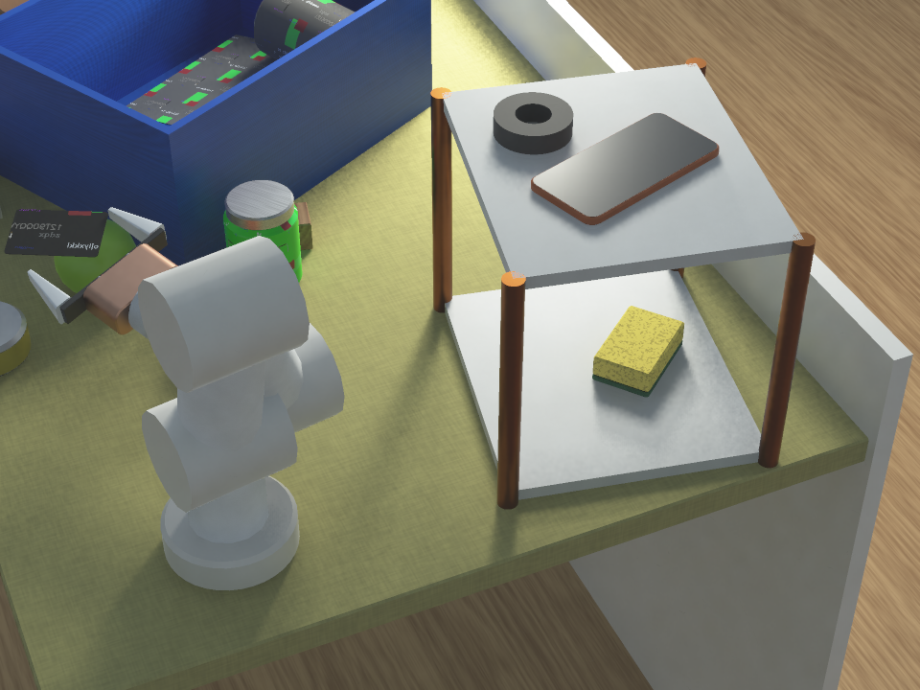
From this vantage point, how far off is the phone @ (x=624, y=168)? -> 1.45 meters
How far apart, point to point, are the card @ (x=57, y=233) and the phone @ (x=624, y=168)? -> 0.52 meters
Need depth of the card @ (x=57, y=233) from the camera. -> 1.57 meters
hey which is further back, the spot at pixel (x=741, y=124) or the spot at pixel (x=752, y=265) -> the spot at pixel (x=741, y=124)
